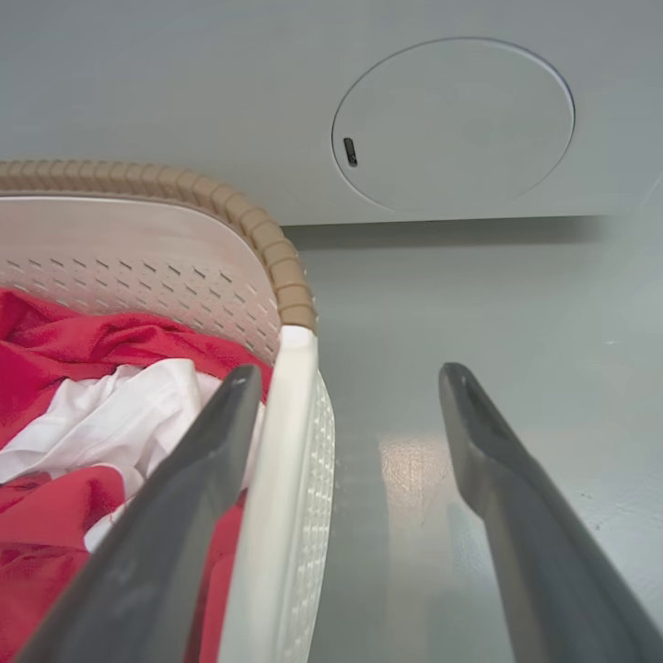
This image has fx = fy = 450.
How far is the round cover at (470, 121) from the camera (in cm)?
20.9
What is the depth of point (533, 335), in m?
0.273
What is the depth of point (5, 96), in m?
0.203
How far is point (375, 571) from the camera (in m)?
0.238
